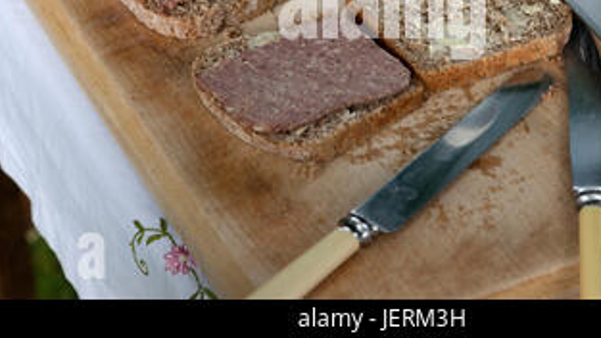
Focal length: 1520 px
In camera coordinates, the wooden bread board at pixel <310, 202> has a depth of 69.7cm.
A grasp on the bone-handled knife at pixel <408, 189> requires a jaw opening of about 1.7cm.
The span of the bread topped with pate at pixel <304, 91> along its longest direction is 11.0cm.
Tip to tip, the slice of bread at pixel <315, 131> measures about 10.5cm.
